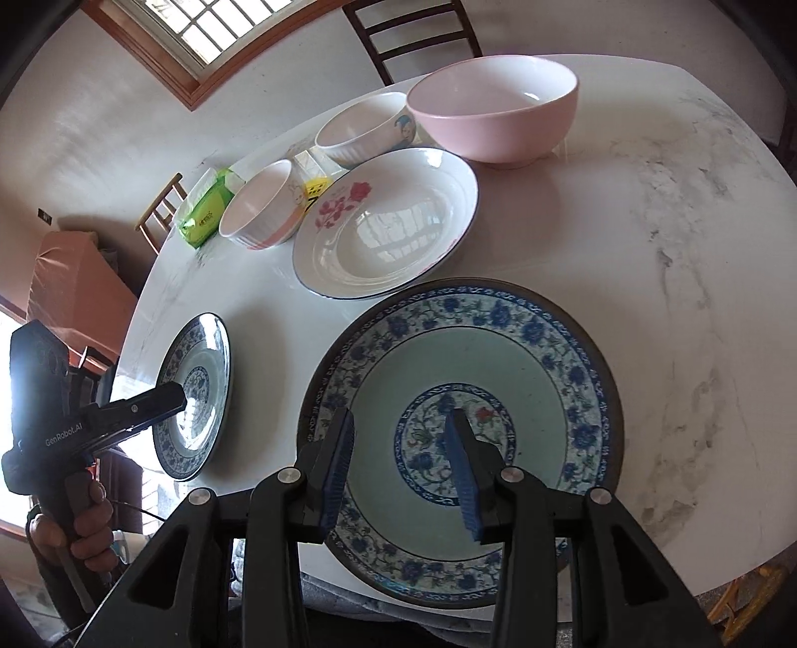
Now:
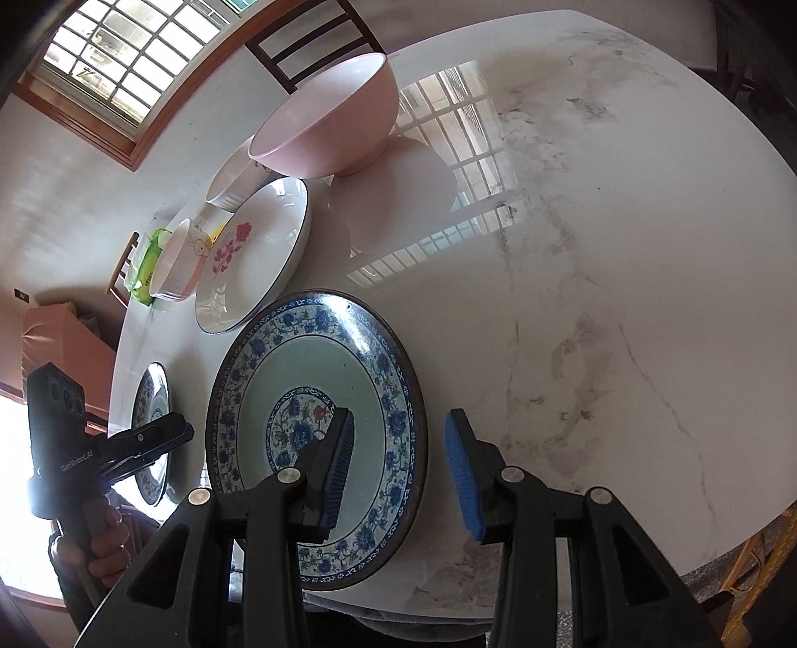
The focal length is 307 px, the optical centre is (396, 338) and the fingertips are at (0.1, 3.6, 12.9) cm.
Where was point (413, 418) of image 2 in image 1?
[608, 433]
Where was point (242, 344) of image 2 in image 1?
[376, 318]
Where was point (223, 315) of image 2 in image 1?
[342, 278]
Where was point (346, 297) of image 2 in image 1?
[539, 298]
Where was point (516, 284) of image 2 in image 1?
[673, 328]
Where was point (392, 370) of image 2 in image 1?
[588, 384]
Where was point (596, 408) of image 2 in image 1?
[714, 440]
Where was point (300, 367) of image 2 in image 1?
[458, 361]
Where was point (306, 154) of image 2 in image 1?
[484, 136]
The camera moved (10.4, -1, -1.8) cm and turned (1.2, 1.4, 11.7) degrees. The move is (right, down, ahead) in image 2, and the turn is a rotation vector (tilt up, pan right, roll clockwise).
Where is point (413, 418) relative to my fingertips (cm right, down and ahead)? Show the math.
Match in image 1: (608, 433)
Lens distortion: too large to triangulate
Depth ~ 14.1 cm
Right of the camera = (x - centre x) * depth / focal length = (413 - 396) * 14.1 / 307 = 0.8 cm
Down from the camera = (y - centre y) * depth / focal length = (418 - 338) * 14.1 / 307 = 3.7 cm
From the fingertips = (right, down, depth) - fingertips = (0.8, 3.7, 14.1) - (0.1, 3.6, 12.9) = (0.7, 0.1, 1.2) cm
Would the fingertips close on that exact spot? maybe
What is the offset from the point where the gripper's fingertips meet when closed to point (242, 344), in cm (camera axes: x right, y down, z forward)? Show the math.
Match in image 1: (376, 318)
Lens distortion: too large to triangulate
Depth ~ 22.6 cm
Right of the camera ~ -12.5 cm
Down from the camera ~ 0.5 cm
From the fingertips = (right, down, depth) - fingertips = (-12.5, 0.5, 22.6) - (0.1, 3.6, 12.9) = (-12.6, -3.1, 9.7) cm
Would the fingertips close on that exact spot? no
